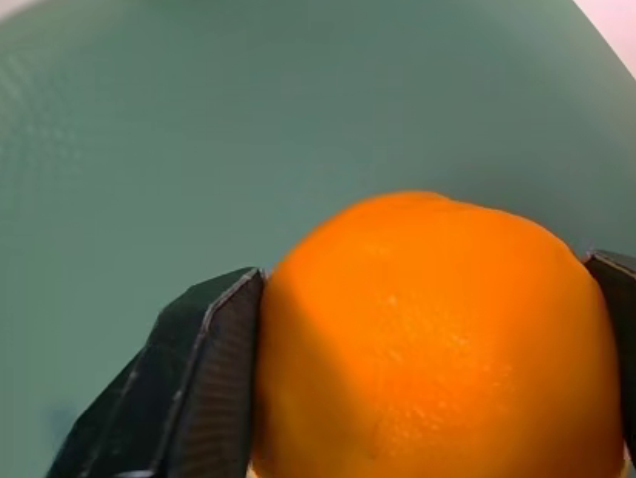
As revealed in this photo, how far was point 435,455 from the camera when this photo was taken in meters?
0.071

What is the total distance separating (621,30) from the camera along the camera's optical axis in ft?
0.574

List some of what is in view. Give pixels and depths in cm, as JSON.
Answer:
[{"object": "orange-yellow fruit", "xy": [438, 386], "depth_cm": 7.2}]

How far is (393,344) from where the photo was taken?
0.075m

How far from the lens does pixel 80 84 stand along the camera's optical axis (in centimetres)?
18.2

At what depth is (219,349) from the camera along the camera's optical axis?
0.073 metres

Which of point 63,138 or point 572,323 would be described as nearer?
point 572,323

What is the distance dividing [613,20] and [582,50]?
16 mm

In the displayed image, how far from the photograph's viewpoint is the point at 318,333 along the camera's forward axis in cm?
8.0

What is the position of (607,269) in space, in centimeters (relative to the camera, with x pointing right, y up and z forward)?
(4.2, -0.4, 8.5)

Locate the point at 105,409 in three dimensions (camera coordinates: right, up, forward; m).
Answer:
(-0.022, -0.018, 0.065)

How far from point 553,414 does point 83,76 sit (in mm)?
162

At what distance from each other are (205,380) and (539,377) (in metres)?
0.040

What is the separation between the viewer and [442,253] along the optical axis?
8.0 cm

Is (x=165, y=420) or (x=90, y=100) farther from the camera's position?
(x=90, y=100)

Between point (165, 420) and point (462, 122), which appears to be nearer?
point (165, 420)

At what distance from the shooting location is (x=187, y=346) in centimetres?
7.0

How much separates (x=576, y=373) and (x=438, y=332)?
0.74 inches
